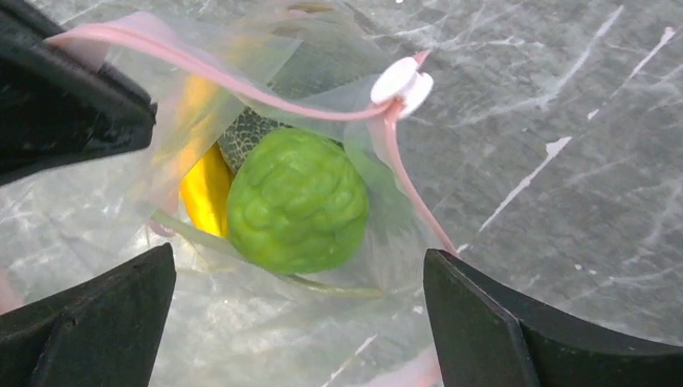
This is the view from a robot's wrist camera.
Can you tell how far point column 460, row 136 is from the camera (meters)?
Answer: 0.369 m
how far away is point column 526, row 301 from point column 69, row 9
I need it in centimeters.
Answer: 49.9 cm
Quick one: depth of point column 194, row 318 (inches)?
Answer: 14.8 in
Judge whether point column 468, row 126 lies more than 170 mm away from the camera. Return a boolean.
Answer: true
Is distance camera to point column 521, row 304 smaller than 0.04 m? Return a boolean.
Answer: false
